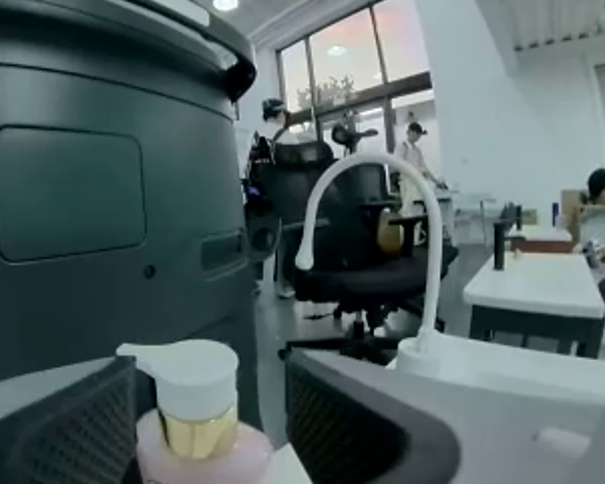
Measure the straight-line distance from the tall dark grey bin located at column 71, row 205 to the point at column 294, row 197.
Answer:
135.6 cm.
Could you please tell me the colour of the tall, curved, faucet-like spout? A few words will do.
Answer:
White
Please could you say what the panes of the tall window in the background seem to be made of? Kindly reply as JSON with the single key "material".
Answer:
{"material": "glass"}
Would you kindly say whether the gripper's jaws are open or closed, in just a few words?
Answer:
Open, with the jaws apart
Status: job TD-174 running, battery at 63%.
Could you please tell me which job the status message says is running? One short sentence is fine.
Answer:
The job running is TD-174.
